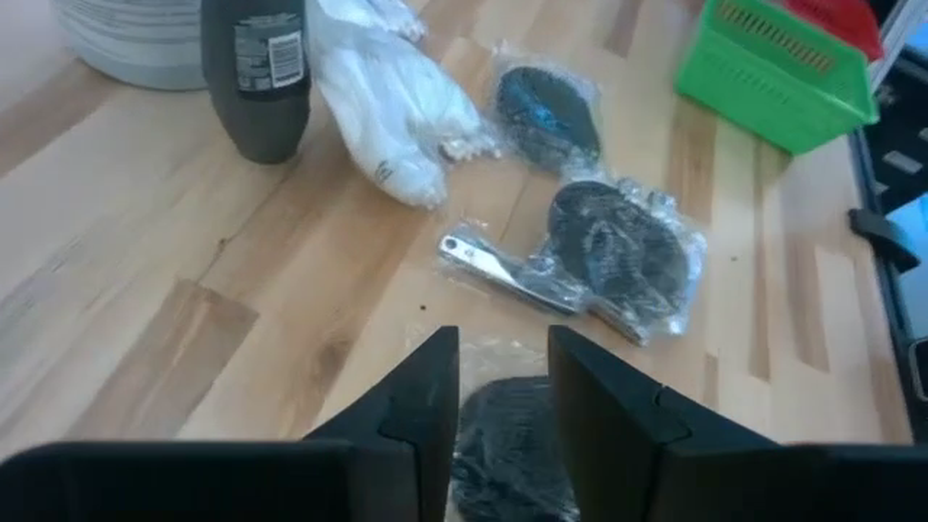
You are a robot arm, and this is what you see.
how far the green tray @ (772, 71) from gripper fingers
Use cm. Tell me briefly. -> Something like 36.9 centimeters.
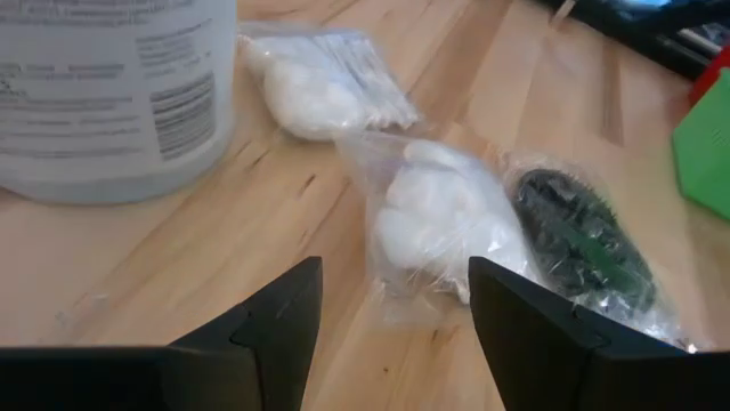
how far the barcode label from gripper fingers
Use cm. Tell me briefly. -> Something like 9.3 centimeters.
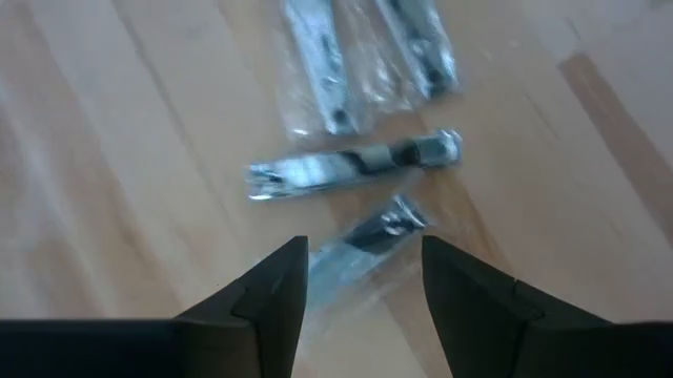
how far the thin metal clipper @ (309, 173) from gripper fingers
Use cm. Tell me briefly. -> Something like 3.7 centimeters.
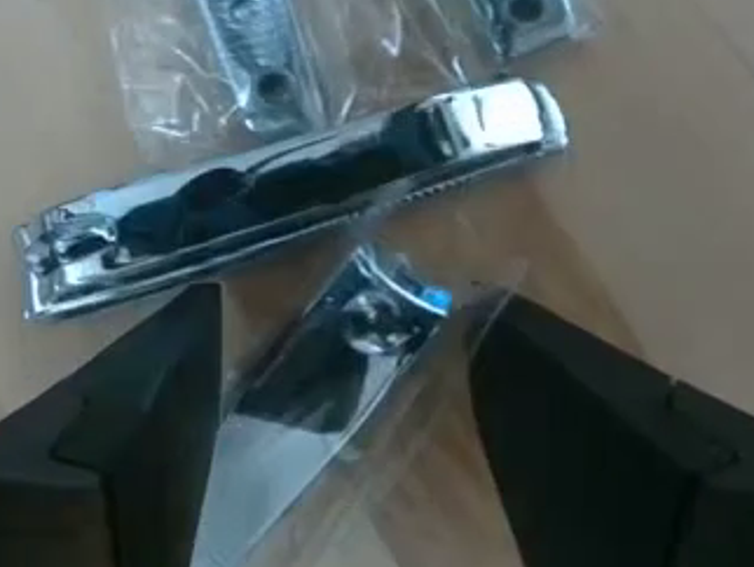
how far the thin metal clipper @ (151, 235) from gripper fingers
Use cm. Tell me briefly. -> Something like 3.2 centimeters.
